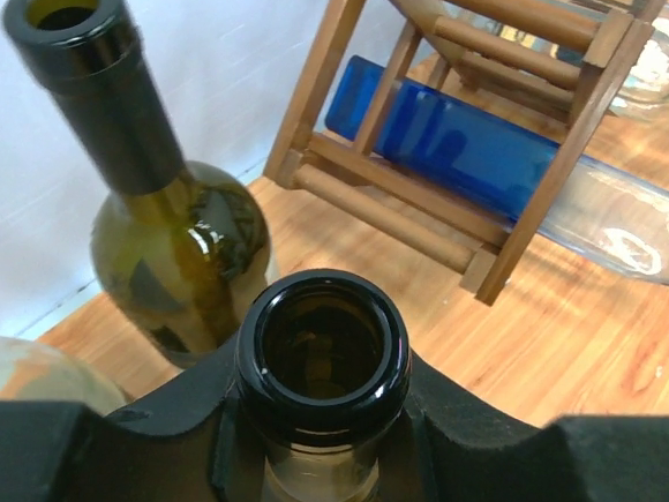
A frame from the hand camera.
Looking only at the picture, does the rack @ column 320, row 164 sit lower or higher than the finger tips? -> Higher
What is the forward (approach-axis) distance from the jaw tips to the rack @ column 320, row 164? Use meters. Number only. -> 0.129
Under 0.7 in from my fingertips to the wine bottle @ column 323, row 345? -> No
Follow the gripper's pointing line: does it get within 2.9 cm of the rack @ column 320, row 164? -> No
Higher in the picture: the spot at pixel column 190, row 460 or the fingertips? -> The fingertips
